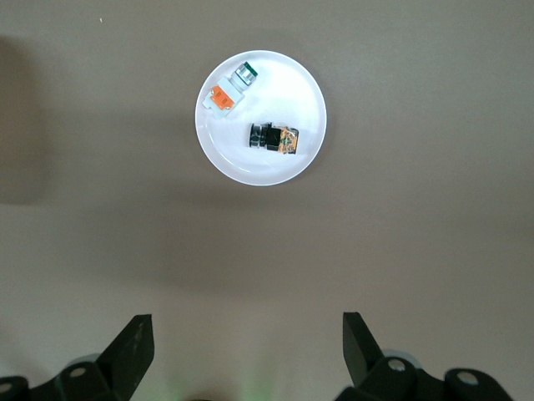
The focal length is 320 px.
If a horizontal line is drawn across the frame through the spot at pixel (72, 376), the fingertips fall above it.
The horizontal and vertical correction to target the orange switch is 0.02 meters right and 0.12 meters up.
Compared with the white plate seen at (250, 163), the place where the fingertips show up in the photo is lower.
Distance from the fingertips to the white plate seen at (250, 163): 0.34 meters.
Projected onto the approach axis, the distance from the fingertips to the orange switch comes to 0.30 meters.
